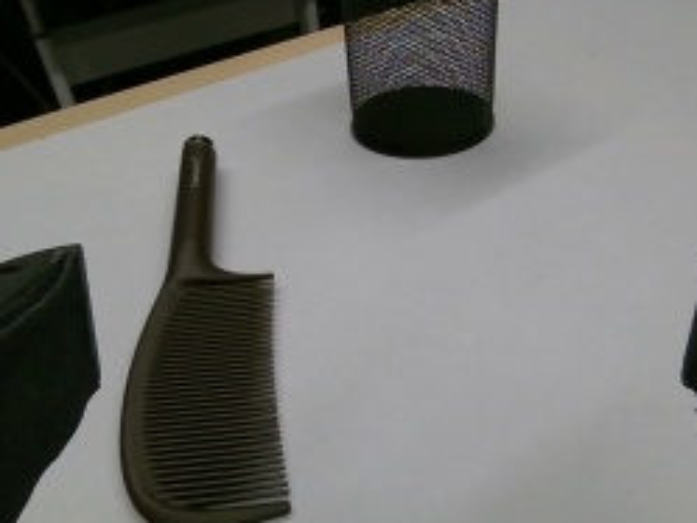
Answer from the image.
Prompt: Work out whether the surface at 645,337 or the surface at 356,457 is the more distant one.
Response: Looks like the surface at 645,337.

Prompt: Work out whether the dark brown comb @ 202,378 or the surface at 48,415 is the more distant one.
Response: Looks like the dark brown comb @ 202,378.

Prompt: Work out whether the surface at 564,37 or the surface at 1,202 is the more distant one.
Response: Looks like the surface at 564,37.

Prompt: Work out whether the surface at 306,275 or the surface at 594,507 is the more distant one.
Response: Looks like the surface at 306,275.

Prompt: I want to know how far the surface at 356,457 is from the dark brown comb @ 202,378.
Response: Roughly 6.1 cm in a straight line.

Prompt: Give an estimate of the distance between the surface at 48,415 and the surface at 645,337.
Response: It's about 19.9 cm.

Prompt: what is distance between the surface at 1,202 and the surface at 594,507
Response: It's about 32.2 cm.

